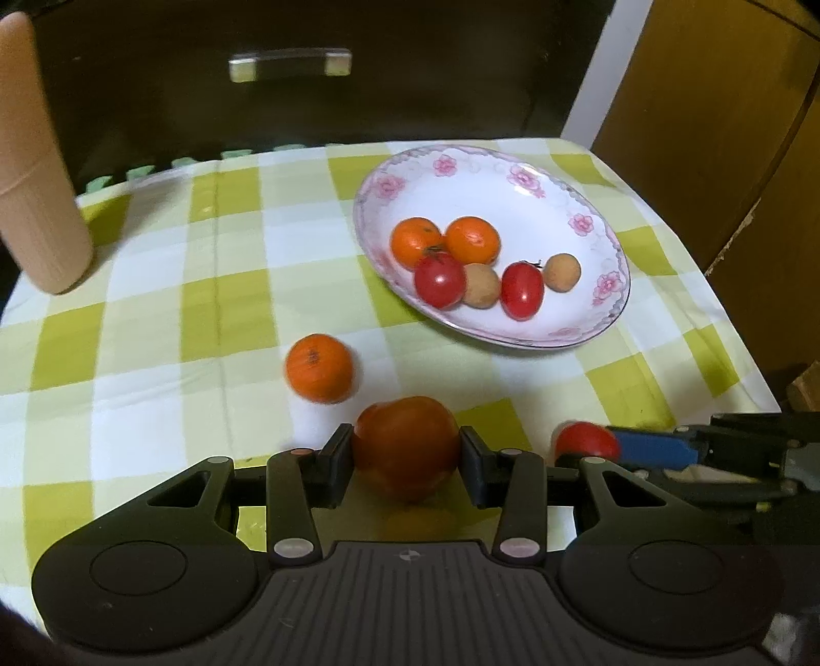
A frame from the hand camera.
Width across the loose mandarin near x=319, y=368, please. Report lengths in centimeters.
Approximately 3.2 cm
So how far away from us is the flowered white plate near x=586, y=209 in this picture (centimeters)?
Approximately 25.3 cm
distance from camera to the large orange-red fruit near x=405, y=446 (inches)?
Approximately 4.8 in
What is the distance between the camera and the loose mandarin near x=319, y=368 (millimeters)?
Approximately 163 mm
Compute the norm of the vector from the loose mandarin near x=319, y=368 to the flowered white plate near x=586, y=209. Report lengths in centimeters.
Approximately 22.5 cm
